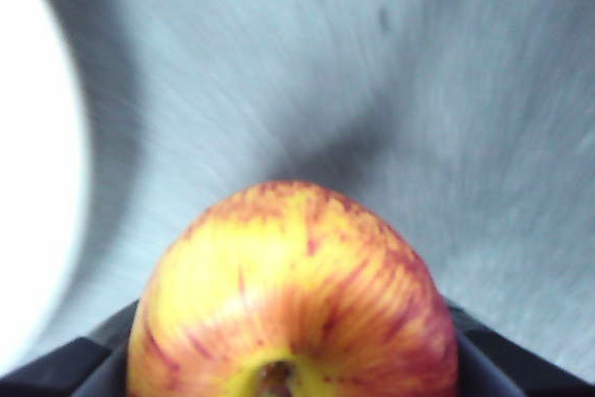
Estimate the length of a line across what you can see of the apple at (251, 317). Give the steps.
Physical size ≈ 5.9 cm
Endpoints: (135, 317), (449, 317)
Size in the image = 449 - 135 = 314 px
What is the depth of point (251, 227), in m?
0.082
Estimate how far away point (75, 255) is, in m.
0.177
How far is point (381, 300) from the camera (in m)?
0.079
